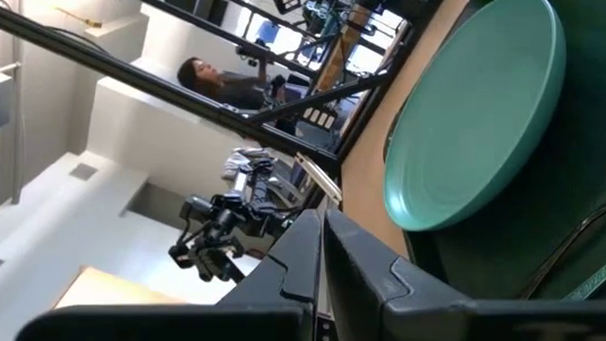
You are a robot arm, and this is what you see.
Q: I want to know how far pixel 177,281 is from the camera. (in mm)
A: 3480 mm
Q: Looking at this photo, would you say pixel 476,64 is nearer to the camera than pixel 42,263? Return a boolean.
A: true
Q: How far is pixel 480,94 from pixel 476,64 in mm?
A: 42 mm
Q: How far away from the viewer does pixel 425,17 sit in mm?
A: 664 mm
